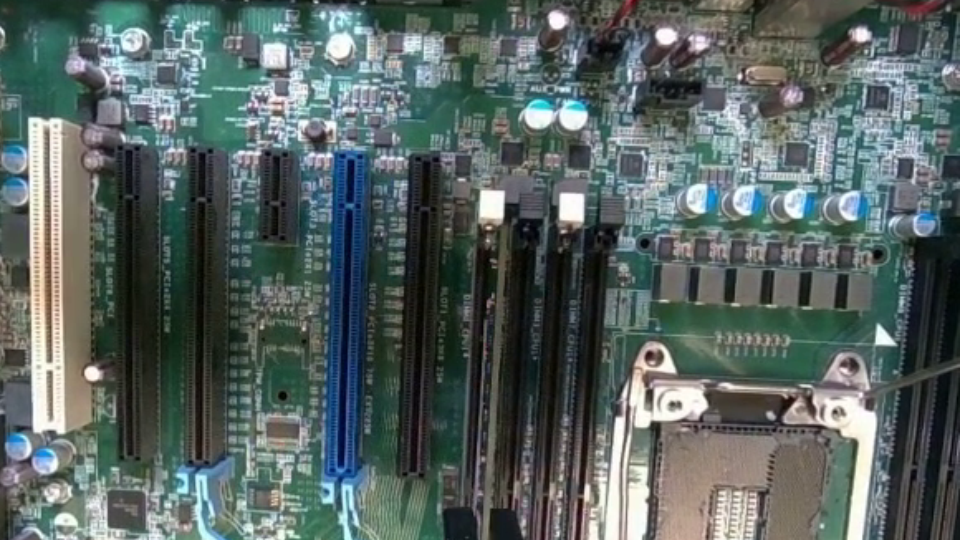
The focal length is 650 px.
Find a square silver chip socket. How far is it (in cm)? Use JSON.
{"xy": [747, 502], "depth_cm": 19.1}
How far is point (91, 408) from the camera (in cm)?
19.2
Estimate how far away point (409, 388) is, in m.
0.186
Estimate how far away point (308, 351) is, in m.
0.192
